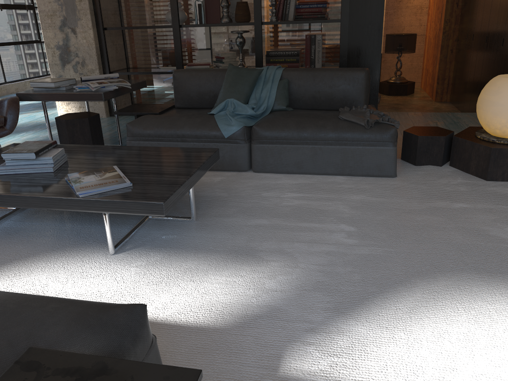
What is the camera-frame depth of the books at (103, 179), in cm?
224.4
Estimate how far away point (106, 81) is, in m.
3.619
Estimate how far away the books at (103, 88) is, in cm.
368.7
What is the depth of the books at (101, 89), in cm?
369.3
